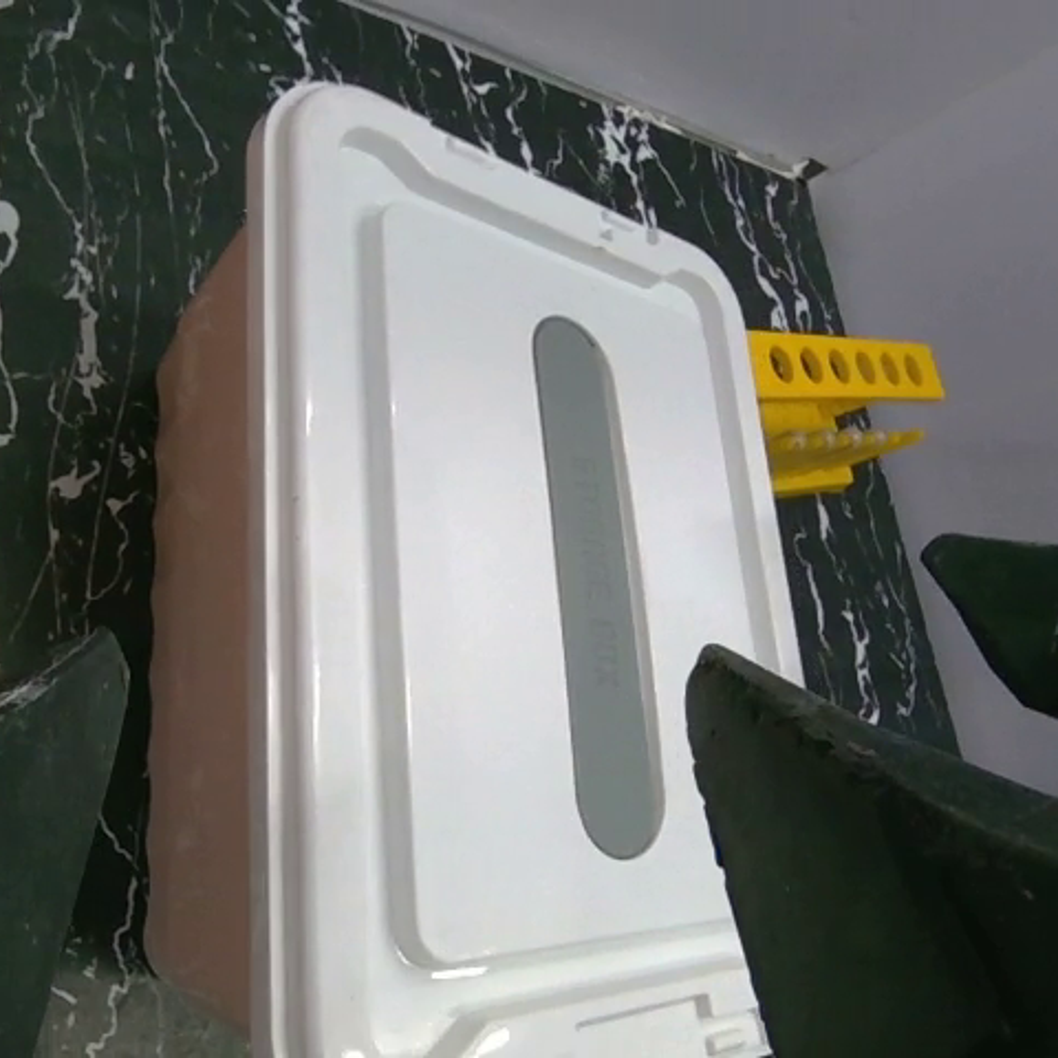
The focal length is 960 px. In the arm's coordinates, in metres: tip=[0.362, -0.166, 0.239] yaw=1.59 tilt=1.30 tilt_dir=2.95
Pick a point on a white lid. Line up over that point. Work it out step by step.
White lid: pixel (472, 935)
Where the gripper would land: (179, 725)
Error right in the image ≈ 0.084 m
Error up in the image ≈ -0.046 m
Image right, in the arm's axes = (cos(yaw), sin(yaw)) = (cos(1.59), sin(1.59)) = (-0.019, 1.000)
Image up, in the arm's axes = (-sin(yaw), cos(yaw)) = (-1.000, -0.019)
Move = error right × image right + error up × image up = 0.084 × (-0.019, 1.000) + (-0.046) × (-1.000, -0.019) = (0.044, 0.085) m
Target = tip + move = (0.362, -0.166) + (0.044, 0.085) = (0.406, -0.081) m
Length of the move = √(0.044² + 0.085²) = 0.096 m
Lined up before moving (within 0.02 m)? 0.096 ≥ 0.02, so no
